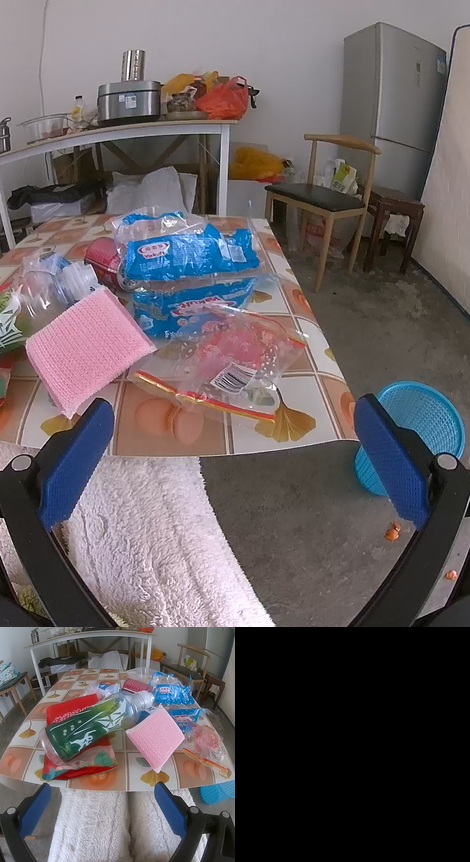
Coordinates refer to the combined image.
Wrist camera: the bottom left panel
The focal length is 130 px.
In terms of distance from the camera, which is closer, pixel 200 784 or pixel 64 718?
pixel 200 784

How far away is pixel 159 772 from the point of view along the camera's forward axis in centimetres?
22.0

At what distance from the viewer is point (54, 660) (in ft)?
3.38

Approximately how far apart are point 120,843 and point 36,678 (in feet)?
6.79

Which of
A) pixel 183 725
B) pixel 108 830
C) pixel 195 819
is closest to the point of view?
pixel 195 819

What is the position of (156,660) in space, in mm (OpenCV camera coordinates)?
(639, -1292, 1628)

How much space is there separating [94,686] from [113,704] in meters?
0.17

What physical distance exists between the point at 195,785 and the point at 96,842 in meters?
0.20

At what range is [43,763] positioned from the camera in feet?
0.71

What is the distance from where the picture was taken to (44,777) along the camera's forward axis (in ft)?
0.63

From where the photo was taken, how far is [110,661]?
1.34 meters

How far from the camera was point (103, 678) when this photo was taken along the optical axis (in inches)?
20.65

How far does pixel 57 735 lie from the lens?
0.18m

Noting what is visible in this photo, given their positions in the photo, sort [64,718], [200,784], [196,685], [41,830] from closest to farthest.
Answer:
1. [200,784]
2. [64,718]
3. [41,830]
4. [196,685]

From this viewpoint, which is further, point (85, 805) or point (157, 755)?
point (157, 755)

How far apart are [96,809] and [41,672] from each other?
2.13m

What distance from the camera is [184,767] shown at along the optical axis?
228 millimetres

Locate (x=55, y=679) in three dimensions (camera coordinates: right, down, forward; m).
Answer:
(-0.888, -0.981, 1.593)

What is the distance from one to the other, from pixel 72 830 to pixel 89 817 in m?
0.04

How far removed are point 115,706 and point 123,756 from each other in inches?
3.62

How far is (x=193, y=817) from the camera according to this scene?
6.0cm

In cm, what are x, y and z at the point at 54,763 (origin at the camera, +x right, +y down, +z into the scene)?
(-10.3, 3.1, 19.1)

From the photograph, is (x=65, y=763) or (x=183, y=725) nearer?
(x=65, y=763)
